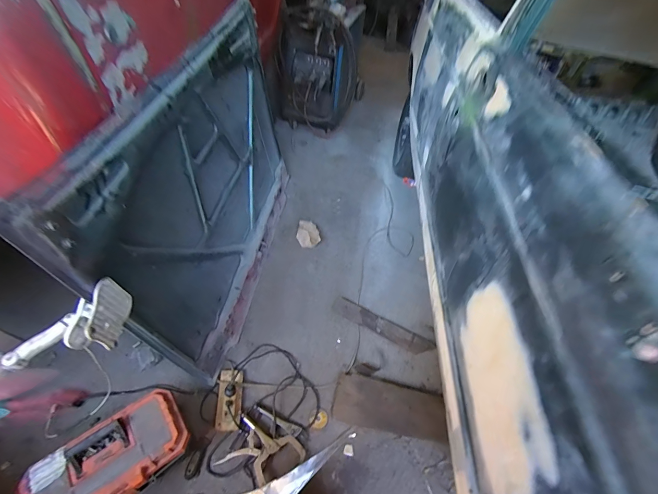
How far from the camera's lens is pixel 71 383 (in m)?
1.022

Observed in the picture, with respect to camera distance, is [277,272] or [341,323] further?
[277,272]

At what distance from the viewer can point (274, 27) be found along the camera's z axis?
177.7cm

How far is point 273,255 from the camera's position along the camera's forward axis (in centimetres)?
157.1

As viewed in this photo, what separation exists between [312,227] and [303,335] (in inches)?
22.00

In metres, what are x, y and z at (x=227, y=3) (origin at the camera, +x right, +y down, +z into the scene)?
(-0.364, -0.868, 1.131)

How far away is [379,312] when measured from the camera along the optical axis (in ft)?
4.706

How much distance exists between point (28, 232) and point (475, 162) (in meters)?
0.818

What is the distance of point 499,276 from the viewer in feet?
1.623

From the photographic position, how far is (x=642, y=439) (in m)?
0.269

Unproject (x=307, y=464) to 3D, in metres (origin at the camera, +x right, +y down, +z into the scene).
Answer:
(-0.053, 0.547, 0.780)

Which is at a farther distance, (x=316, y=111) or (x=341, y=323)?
(x=316, y=111)

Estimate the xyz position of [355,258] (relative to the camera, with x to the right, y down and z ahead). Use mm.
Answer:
(133, 58, 1584)

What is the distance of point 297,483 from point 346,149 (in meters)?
1.933

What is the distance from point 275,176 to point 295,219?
25.3cm

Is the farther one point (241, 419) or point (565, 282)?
point (241, 419)

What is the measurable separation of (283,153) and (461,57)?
4.416ft

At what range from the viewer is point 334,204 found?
1.844 metres

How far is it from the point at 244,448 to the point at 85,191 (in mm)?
901

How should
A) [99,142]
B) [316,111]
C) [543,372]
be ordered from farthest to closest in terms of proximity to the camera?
[316,111] > [99,142] > [543,372]

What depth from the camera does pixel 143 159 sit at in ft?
2.559

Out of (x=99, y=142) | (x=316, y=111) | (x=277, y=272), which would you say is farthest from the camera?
(x=316, y=111)

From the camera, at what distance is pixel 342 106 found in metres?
1.960
